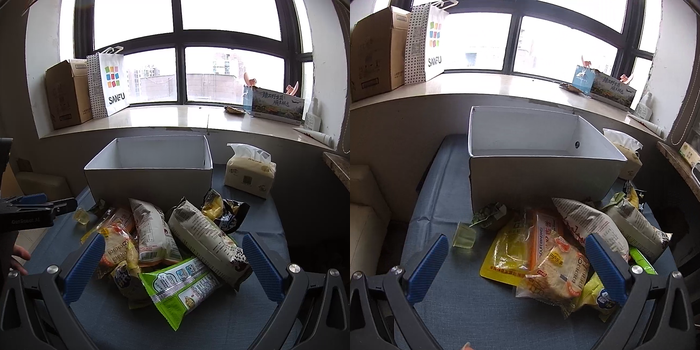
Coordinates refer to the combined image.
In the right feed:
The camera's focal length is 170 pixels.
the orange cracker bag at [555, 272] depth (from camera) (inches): 6.7
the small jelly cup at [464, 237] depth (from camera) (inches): 8.3
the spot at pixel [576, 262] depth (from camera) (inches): 7.5
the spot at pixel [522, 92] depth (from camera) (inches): 18.9
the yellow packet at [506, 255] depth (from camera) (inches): 8.4
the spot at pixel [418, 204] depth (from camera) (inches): 10.3
